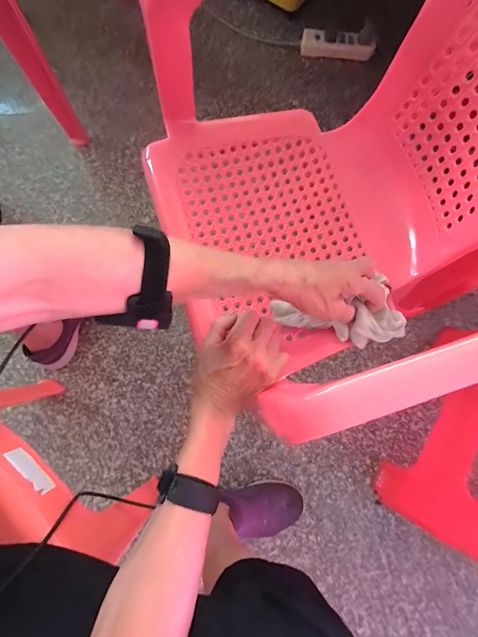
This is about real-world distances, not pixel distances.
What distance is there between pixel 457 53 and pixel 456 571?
2.849 feet

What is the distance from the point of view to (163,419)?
27.50 inches

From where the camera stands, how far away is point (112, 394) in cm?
70.2

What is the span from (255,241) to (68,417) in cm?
54.6

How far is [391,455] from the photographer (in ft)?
2.276

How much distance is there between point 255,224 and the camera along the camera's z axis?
0.473m

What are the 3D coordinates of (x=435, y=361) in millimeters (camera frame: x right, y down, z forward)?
(139, 30, 232)

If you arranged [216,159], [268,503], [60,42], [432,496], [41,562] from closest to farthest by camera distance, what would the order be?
1. [41,562]
2. [216,159]
3. [432,496]
4. [268,503]
5. [60,42]

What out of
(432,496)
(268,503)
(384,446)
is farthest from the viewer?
(384,446)

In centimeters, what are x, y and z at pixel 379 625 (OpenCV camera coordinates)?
(27.4, 59.9, 63.7)

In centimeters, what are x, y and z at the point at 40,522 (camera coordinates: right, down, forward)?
(-22.3, 23.0, 36.9)

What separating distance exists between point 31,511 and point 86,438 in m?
0.323

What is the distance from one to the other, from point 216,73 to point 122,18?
0.353 metres

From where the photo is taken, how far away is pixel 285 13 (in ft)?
2.911

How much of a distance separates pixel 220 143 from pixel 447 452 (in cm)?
60.5

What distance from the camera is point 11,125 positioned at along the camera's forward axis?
2.669 ft

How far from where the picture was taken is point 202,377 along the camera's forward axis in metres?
0.358

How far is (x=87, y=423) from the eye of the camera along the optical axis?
68.8 centimetres

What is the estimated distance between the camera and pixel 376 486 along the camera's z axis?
680 millimetres

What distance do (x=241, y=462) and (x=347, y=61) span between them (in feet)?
3.462

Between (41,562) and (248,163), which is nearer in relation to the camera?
(41,562)

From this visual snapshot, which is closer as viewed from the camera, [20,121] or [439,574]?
[439,574]

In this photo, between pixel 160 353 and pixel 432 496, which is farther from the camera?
pixel 160 353
